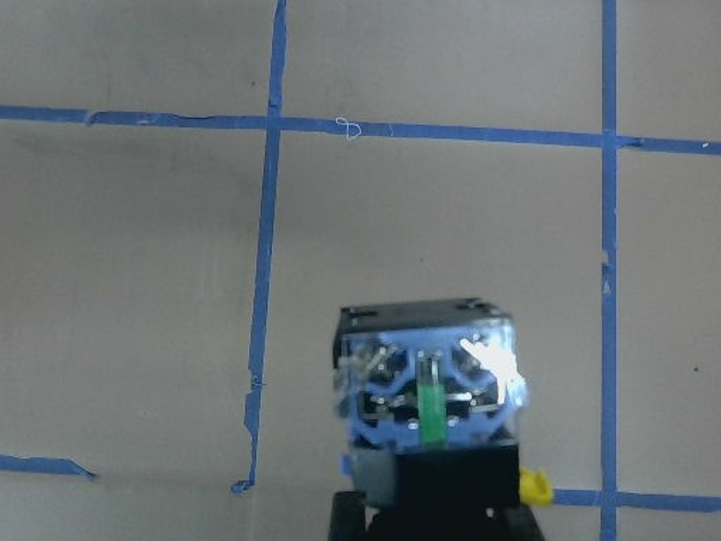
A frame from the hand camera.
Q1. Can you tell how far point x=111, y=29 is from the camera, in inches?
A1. 19.4

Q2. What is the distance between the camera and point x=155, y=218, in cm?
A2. 46.5

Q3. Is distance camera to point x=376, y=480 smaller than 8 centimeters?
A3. no

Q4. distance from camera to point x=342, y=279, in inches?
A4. 17.9

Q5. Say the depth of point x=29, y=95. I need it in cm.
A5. 48.4

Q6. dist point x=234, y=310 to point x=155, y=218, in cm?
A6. 8.7

